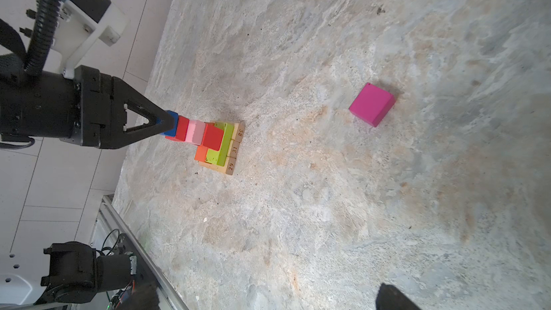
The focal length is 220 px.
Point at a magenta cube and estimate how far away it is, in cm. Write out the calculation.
Pixel: (374, 101)
Opposite edges: (358, 94), (386, 113)
Apparent size = sqrt((386 - 358)^2 + (113 - 94)^2) = 34 px
Actual size ≈ 3.2 cm
Depth = focal length * actual size / apparent size = 220 * 3.2 / 34 = 20.7 cm
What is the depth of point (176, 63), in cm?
53.3
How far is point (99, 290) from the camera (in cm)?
41.5
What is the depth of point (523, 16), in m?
0.172
